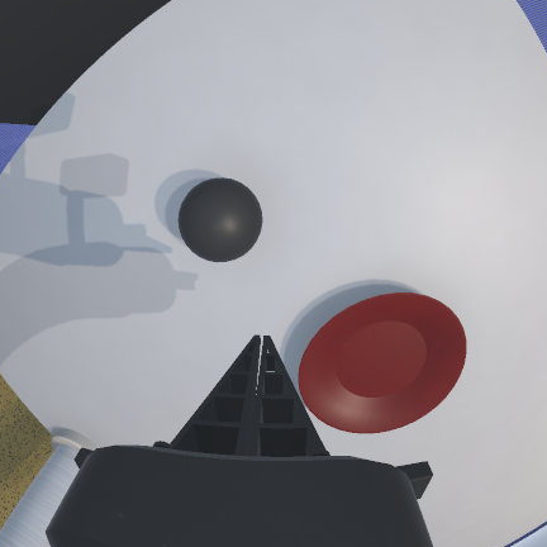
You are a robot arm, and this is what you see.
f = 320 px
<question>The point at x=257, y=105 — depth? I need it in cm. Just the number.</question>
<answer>20.4</answer>
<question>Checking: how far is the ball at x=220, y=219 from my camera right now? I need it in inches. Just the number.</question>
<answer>7.0</answer>
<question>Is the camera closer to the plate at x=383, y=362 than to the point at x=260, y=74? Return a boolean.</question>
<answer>False</answer>
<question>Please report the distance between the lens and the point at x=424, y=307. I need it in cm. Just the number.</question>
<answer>22.9</answer>
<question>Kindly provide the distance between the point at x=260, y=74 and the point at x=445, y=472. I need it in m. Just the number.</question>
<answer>0.497</answer>
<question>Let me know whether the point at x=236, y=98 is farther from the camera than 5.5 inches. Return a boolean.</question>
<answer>True</answer>
